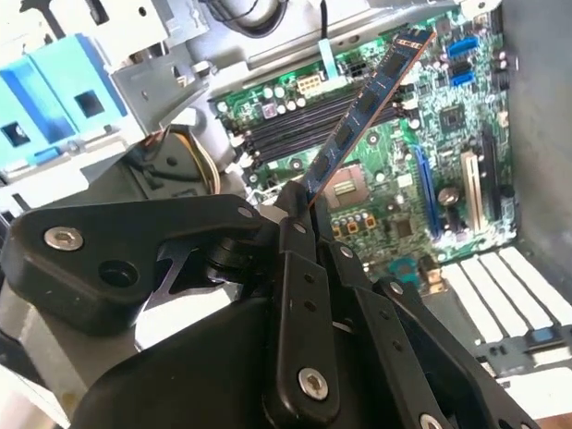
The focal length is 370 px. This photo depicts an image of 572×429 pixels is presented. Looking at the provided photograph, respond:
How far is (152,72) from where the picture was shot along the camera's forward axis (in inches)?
8.79

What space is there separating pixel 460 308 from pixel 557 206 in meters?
0.123

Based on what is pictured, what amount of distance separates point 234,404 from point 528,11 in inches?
12.64

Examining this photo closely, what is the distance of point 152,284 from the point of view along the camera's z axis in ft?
0.232

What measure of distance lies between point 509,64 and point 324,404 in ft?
1.098

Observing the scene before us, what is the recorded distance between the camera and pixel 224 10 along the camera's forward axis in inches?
11.36

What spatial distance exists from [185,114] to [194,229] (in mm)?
237

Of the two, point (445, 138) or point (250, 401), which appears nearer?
point (250, 401)

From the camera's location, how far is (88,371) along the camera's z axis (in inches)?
2.38

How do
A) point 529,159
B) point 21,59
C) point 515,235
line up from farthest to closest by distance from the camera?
point 515,235 > point 529,159 > point 21,59

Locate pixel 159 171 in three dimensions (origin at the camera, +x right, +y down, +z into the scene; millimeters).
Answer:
(-126, -43, 364)

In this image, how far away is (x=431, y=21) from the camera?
11.48 inches

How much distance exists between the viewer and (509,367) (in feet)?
0.934

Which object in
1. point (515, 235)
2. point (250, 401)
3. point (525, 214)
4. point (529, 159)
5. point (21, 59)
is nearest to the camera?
point (250, 401)

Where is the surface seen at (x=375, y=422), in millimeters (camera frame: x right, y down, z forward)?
(17, 39, 68)

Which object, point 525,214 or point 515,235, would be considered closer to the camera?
point 525,214

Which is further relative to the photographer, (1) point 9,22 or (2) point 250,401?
(1) point 9,22

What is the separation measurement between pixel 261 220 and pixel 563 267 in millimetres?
338

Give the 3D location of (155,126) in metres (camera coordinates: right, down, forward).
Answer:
(-0.072, -0.049, 0.202)

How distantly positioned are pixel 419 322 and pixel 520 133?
29.4 centimetres

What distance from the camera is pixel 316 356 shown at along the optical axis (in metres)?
0.069

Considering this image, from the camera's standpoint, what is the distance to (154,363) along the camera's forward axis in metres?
0.060

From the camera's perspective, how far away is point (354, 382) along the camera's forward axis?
0.075 metres
